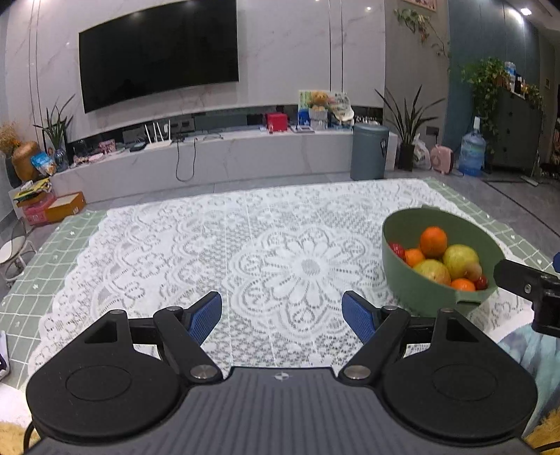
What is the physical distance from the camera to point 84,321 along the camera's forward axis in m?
0.294

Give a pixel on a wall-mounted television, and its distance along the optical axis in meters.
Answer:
(159, 52), 1.347 meters

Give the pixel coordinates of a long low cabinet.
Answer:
(217,156)

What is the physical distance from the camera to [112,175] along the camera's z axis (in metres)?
1.591

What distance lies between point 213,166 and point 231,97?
1.795ft

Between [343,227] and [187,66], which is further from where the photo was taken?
[187,66]

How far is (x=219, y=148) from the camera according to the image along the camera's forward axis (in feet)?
5.490

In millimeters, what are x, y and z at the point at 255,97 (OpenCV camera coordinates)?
(-192, -1016, 1759)

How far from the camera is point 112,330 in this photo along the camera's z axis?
0.079m

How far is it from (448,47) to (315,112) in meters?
1.627

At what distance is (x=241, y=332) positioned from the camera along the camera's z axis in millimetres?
301

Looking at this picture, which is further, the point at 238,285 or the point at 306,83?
the point at 306,83

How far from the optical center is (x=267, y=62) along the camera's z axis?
161.5cm

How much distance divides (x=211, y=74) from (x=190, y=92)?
22.2 centimetres

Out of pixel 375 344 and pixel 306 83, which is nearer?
pixel 375 344

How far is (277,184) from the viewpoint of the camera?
68.80 inches

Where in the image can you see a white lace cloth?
(244, 251)

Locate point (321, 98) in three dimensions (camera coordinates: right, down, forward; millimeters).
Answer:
(304, -1015, 1763)

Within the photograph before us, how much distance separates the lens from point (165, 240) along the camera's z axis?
475 millimetres

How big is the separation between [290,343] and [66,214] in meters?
2.000
